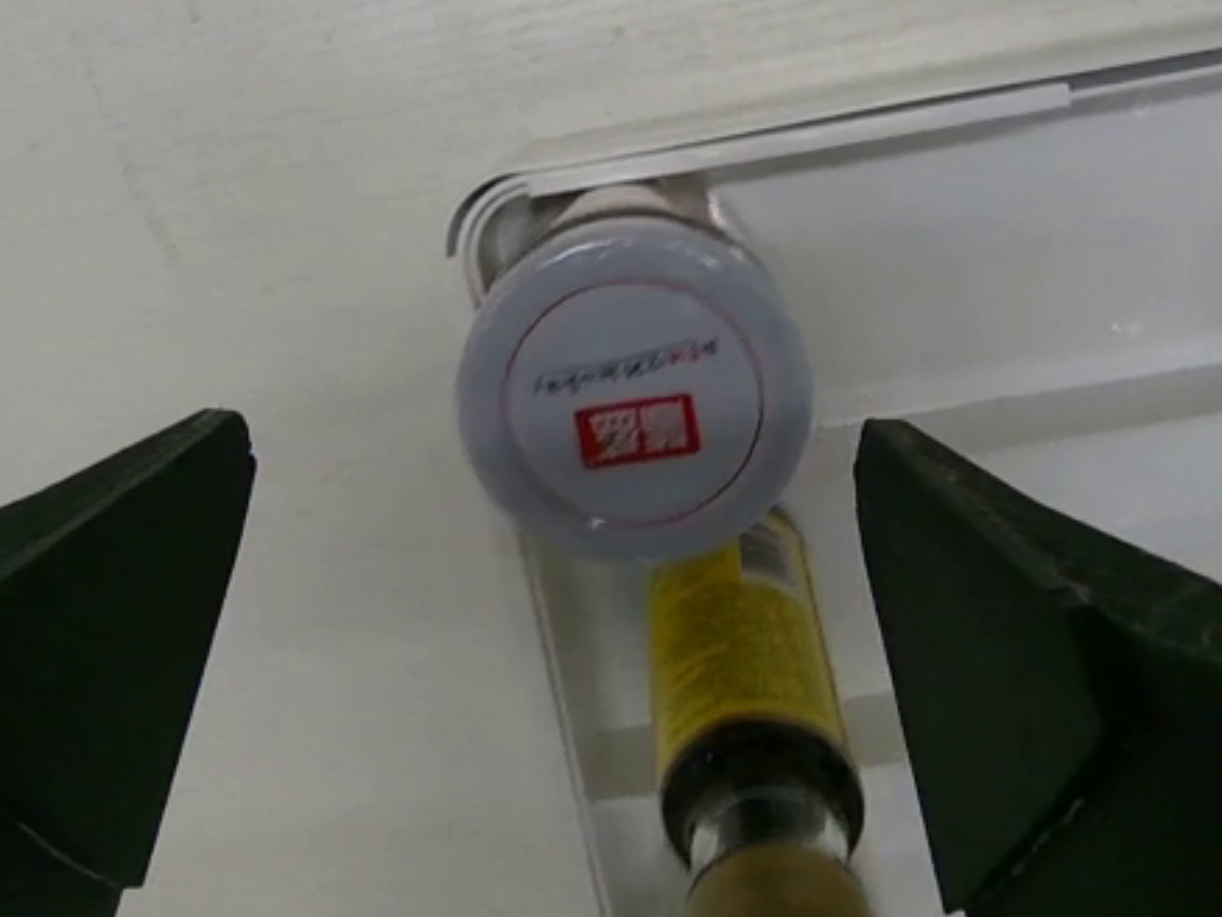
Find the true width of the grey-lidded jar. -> approx. 6.2 cm
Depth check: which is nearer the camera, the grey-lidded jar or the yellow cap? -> the yellow cap
